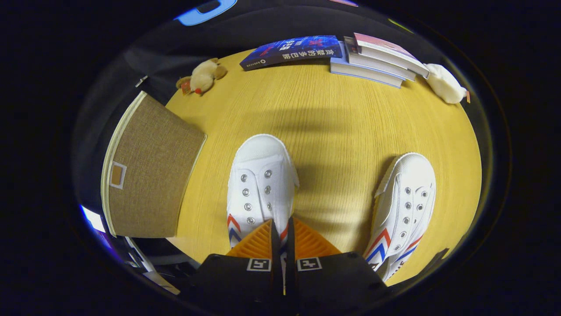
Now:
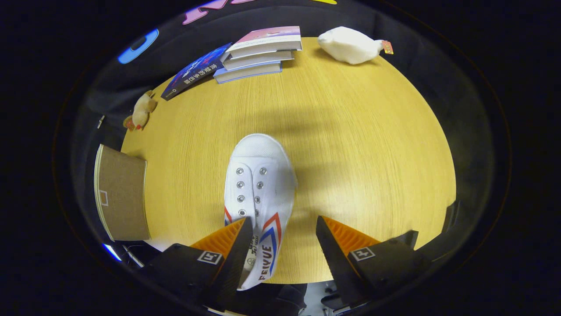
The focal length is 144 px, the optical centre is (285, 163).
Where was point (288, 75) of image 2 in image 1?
[409, 95]
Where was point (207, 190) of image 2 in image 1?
[328, 205]
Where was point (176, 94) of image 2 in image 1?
[263, 66]
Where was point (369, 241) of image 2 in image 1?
on the gripper
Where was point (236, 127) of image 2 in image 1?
[375, 134]
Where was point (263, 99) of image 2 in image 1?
[397, 113]
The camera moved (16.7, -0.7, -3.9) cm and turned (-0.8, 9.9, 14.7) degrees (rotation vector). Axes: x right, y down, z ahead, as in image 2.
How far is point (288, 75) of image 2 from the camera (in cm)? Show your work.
Match in image 1: (409, 95)
Lens distortion: too large to triangulate
Estimated depth ≈ 25.1 cm
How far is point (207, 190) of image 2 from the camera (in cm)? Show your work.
Match in image 1: (328, 205)
Lens distortion: too large to triangulate
Estimated depth ≈ 21.4 cm
